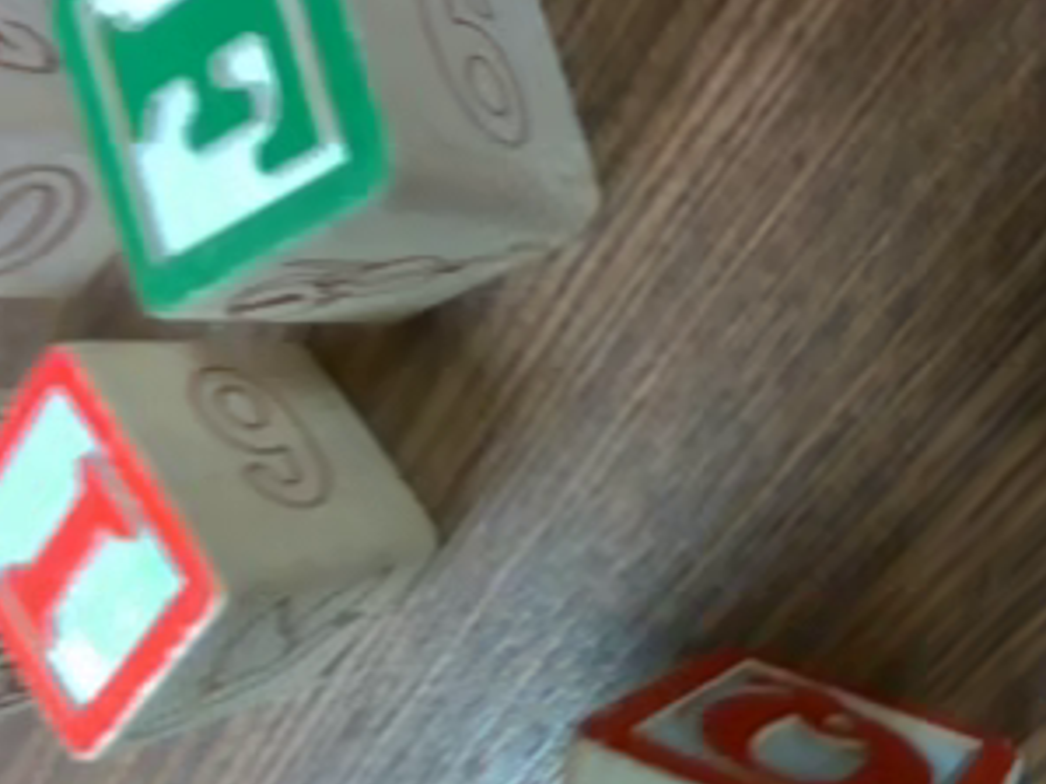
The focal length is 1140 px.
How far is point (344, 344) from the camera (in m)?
0.127
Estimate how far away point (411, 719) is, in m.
0.131
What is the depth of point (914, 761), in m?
0.092
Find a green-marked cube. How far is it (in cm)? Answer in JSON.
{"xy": [309, 57], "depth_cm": 8.7}
